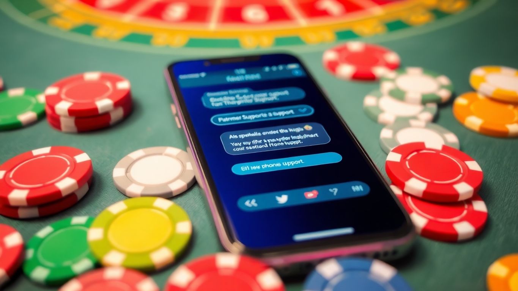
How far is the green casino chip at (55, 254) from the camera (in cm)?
22.9
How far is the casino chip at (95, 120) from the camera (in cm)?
30.1
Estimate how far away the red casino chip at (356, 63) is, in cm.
36.2
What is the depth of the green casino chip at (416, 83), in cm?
33.3
